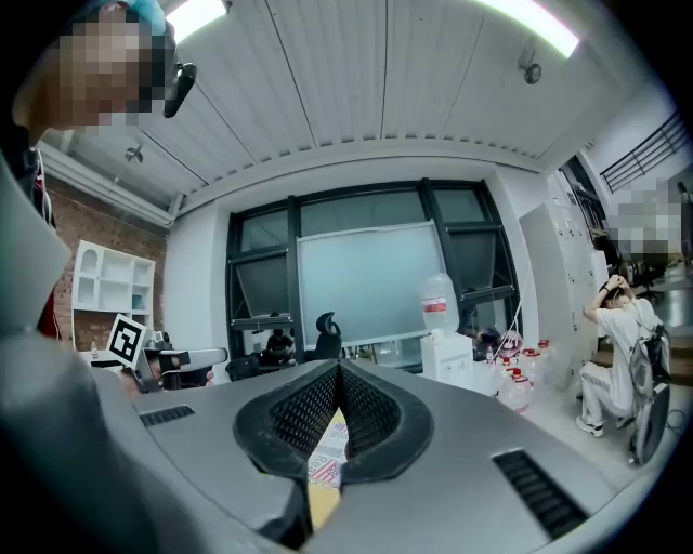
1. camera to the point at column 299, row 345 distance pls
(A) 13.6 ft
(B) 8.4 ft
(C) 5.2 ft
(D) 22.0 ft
(C) 5.2 ft
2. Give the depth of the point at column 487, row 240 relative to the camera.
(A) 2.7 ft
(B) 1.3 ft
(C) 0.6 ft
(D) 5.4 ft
(D) 5.4 ft
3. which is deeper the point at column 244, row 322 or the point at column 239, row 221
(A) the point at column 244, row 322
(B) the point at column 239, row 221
(B) the point at column 239, row 221
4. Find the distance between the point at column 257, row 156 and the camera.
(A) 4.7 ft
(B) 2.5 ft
(A) 4.7 ft
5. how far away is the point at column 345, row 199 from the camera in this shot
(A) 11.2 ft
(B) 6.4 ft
(B) 6.4 ft
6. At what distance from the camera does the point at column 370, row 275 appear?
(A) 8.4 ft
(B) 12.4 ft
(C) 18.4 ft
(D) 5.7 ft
(D) 5.7 ft
